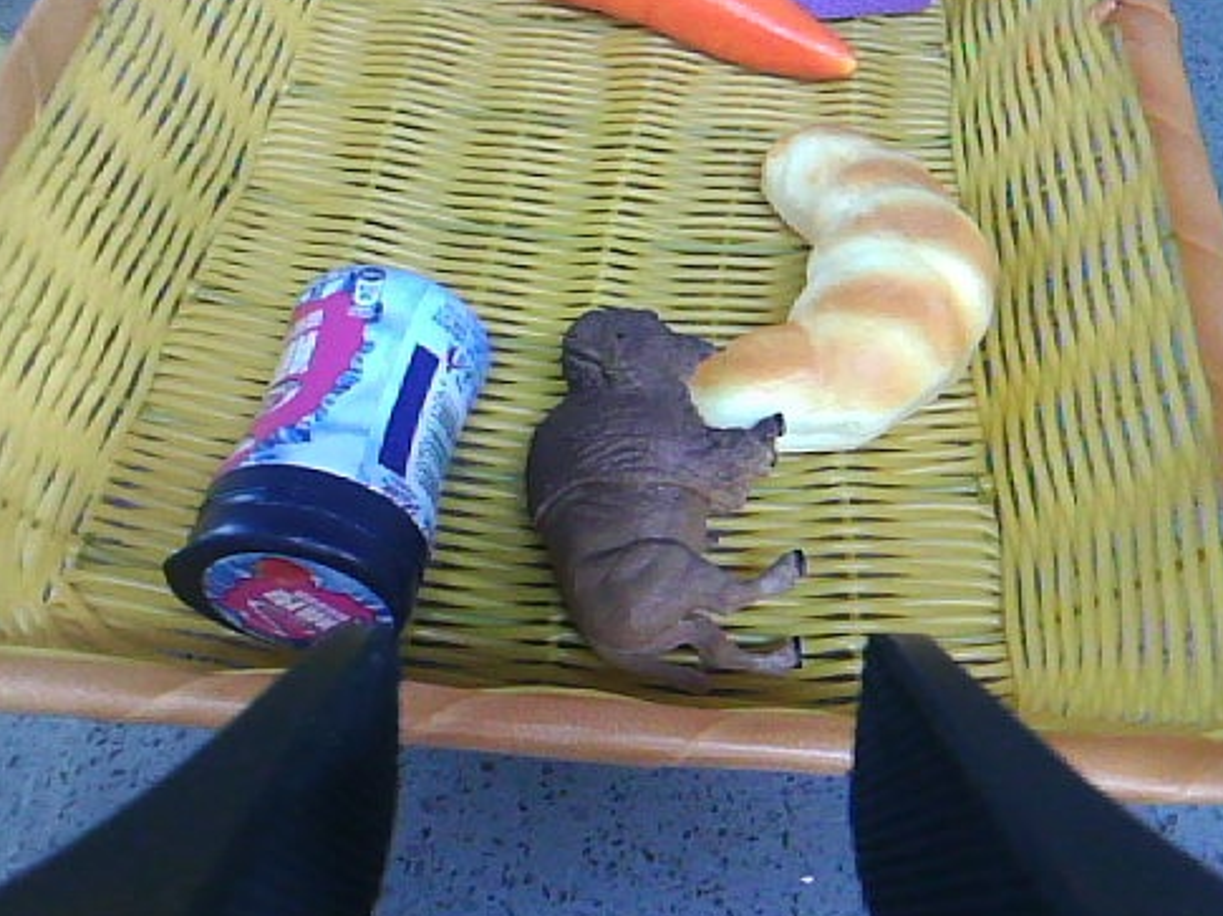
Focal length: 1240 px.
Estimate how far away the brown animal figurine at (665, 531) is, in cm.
29.4
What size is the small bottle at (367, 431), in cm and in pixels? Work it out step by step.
Physical span ~ 8.7 cm
Edge pixels: (262, 639), (441, 288)
Span in pixels = sqrt((441 - 262)**2 + (639 - 288)**2) = 394 px
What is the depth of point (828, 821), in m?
0.282
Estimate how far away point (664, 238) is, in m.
0.364
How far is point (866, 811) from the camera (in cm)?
11.2
